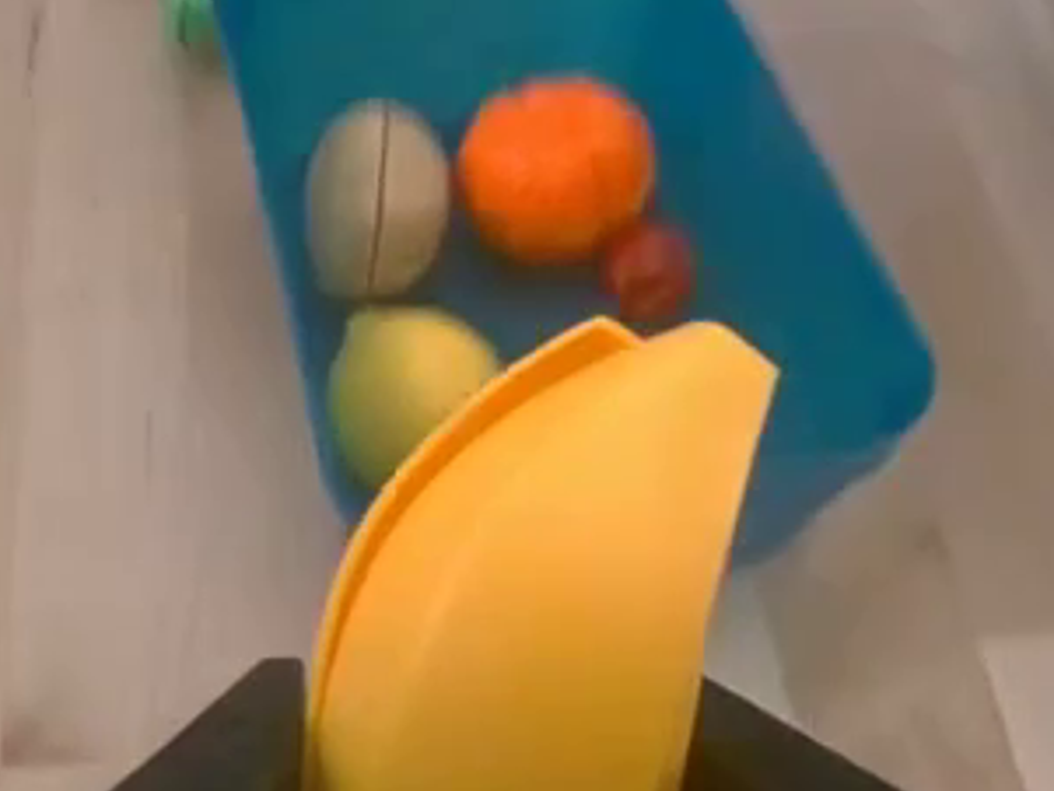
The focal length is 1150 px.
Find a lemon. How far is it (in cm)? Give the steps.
Pixel: (411, 369)
Edges: (336, 428), (451, 320)
Apparent span = √((451 - 336)² + (428 - 320)²) = 158 px
True span ≈ 3.8 cm
Depth = focal length · true span / apparent span = 1150 · 3.8 / 158 = 27.7 cm
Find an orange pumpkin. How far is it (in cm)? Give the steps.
Pixel: (558, 145)
Edges: (460, 169), (653, 169)
Apparent span = 653 - 460 = 193 px
True span ≈ 5.1 cm
Depth = focal length · true span / apparent span = 1150 · 5.1 / 193 = 30.4 cm
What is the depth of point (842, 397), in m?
0.266
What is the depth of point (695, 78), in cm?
31.2
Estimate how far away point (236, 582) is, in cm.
29.3
